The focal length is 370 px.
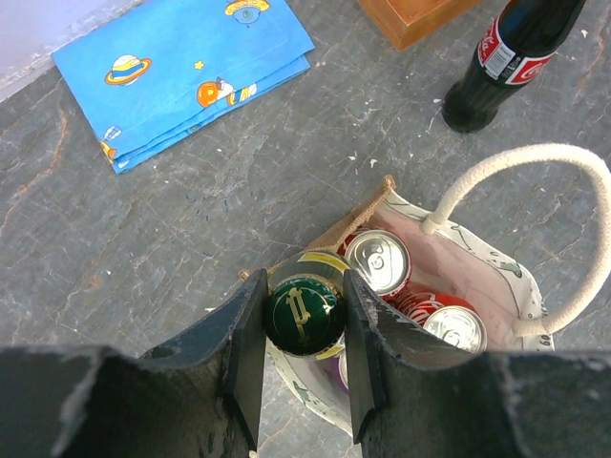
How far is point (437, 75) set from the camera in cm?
45.5

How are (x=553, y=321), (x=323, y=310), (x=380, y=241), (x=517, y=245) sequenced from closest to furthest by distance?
(x=323, y=310) < (x=553, y=321) < (x=380, y=241) < (x=517, y=245)

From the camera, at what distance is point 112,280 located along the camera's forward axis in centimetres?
42.3

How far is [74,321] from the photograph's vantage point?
1.366 feet

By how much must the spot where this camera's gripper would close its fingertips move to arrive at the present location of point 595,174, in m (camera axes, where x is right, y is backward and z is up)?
(0.158, -0.053, 0.049)

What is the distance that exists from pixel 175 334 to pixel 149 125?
247 millimetres

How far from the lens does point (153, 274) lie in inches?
16.66

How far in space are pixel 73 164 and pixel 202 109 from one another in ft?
0.561

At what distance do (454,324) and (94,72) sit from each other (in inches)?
19.45

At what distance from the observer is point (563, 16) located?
269 mm

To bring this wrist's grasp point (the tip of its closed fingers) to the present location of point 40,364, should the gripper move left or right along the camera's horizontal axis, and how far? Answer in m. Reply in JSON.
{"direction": "left", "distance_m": 0.022}

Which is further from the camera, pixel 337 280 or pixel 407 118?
pixel 407 118

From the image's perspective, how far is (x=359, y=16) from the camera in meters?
0.471

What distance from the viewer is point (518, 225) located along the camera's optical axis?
42.3cm

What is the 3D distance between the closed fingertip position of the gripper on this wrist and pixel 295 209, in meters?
0.286

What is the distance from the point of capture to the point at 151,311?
0.416 metres

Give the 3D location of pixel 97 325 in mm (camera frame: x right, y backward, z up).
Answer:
(-240, -415, -110)

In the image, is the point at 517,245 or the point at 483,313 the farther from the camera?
the point at 517,245

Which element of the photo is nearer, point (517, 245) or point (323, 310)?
point (323, 310)

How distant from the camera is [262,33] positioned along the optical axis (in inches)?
18.23

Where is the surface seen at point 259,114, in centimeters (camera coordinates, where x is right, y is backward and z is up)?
(-6.3, -45.2, 13.9)

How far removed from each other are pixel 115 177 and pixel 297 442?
365 millimetres

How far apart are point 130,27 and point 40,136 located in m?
0.176

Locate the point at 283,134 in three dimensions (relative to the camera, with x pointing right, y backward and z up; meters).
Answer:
(-0.034, -0.448, 0.113)

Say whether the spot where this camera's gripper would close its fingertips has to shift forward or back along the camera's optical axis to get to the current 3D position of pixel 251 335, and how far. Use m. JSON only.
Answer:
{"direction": "back", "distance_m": 0.065}

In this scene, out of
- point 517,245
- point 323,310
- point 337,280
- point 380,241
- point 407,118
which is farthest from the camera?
point 407,118

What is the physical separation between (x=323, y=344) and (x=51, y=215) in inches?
17.92
